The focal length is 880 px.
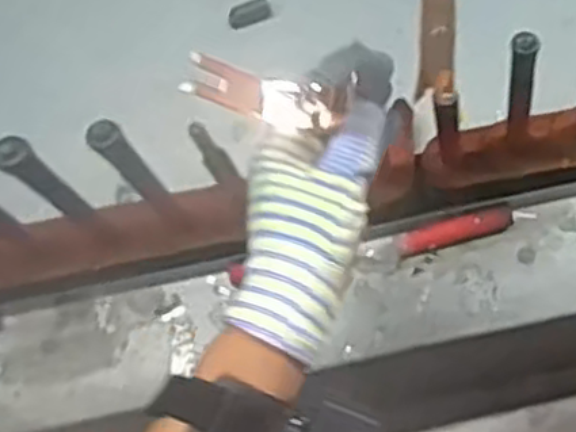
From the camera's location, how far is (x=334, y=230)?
433mm

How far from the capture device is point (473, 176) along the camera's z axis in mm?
633

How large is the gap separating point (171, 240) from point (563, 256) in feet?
0.926

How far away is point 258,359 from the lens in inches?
16.66

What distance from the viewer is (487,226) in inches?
24.90

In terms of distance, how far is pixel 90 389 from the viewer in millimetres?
658

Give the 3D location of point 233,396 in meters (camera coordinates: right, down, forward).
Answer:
(-0.022, 0.084, 0.418)

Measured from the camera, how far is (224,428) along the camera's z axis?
1.370 ft

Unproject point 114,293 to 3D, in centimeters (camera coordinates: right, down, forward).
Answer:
(-12.1, 5.7, 68.1)

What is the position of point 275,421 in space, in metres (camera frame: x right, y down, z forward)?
(-0.003, 0.100, 0.431)

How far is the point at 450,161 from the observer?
0.617 metres

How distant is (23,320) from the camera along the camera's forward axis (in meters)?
0.690

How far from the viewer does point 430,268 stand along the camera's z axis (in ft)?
2.087

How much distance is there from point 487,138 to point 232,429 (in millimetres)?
313
